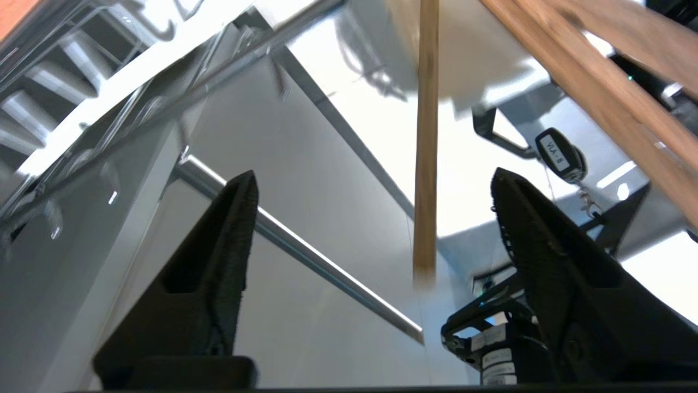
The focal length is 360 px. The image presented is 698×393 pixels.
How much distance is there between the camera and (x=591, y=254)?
8.3 centimetres

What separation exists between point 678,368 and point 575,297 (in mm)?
20

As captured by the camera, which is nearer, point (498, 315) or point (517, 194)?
point (517, 194)

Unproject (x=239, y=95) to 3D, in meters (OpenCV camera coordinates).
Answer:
(-0.161, -0.161, 0.520)

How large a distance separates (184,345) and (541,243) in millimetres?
87

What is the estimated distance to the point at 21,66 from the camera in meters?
0.204

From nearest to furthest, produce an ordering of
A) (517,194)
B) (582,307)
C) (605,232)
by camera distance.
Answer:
1. (582,307)
2. (517,194)
3. (605,232)

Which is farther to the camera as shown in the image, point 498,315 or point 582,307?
point 498,315

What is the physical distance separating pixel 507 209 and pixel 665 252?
0.770ft

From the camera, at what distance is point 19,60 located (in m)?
0.200

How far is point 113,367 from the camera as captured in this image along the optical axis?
0.063 meters

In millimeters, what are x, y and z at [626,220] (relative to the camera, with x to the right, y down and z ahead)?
(230, 14, 283)

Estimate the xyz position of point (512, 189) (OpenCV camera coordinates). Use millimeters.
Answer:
(51, -4, 107)

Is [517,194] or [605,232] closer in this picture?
[517,194]

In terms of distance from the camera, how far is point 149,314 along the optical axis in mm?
73

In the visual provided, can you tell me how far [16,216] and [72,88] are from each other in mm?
150

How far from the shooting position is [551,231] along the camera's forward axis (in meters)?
0.091

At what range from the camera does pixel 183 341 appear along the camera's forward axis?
0.068 meters

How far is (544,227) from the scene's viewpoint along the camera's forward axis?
92mm

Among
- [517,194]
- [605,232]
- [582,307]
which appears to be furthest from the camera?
[605,232]

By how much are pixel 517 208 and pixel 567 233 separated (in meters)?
0.016

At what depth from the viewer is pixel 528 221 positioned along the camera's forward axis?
9.7 centimetres

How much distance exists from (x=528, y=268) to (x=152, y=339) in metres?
0.095
